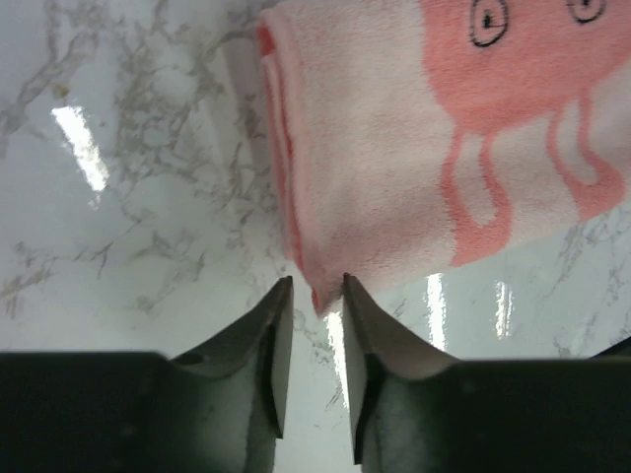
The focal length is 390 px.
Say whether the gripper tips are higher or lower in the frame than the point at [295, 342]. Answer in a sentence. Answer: The gripper tips are higher in the frame.
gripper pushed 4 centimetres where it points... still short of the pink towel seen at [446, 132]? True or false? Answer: true
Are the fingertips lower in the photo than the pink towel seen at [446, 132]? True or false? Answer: True.
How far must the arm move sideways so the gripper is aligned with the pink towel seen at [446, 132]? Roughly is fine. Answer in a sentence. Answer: My estimate is 6 centimetres right.
